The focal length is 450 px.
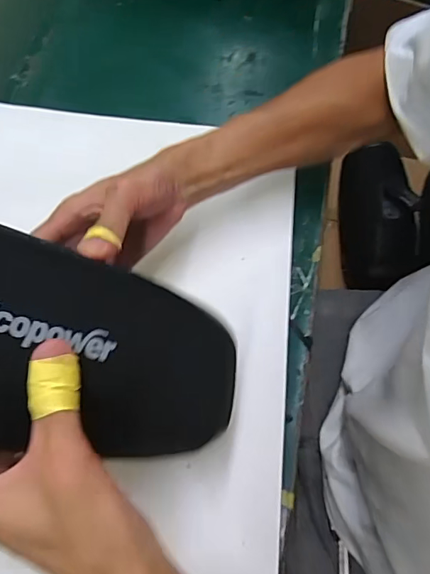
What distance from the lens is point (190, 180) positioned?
379 millimetres

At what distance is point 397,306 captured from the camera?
0.526m

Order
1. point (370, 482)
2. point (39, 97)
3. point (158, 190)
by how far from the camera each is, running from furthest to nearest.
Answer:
point (39, 97) → point (370, 482) → point (158, 190)

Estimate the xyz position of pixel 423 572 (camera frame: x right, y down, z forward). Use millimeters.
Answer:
(138, 191, 356)

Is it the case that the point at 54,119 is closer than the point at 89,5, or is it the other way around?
the point at 54,119

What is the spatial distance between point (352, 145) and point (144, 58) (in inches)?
11.77

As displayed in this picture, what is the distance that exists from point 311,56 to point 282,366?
387mm

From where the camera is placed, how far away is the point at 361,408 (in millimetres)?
483

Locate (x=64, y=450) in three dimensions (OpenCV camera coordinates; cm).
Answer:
(-7.5, 7.9, 22.6)

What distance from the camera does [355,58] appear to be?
0.410m

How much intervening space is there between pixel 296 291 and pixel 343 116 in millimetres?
167

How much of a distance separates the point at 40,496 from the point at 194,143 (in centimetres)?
28.4

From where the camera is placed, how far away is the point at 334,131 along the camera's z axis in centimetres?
40.6

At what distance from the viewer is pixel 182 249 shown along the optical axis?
17.94 inches

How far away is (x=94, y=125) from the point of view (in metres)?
0.520

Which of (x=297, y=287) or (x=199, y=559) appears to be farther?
(x=297, y=287)

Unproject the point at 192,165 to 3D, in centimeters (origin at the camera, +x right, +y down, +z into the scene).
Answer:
(-2.0, -10.5, 37.9)

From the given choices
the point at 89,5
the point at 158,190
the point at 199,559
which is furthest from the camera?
the point at 89,5

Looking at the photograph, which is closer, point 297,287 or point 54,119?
point 297,287

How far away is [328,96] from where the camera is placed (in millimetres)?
399

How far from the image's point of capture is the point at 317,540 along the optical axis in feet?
1.760

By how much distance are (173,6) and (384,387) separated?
0.532 meters

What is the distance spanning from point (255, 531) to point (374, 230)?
0.648 m
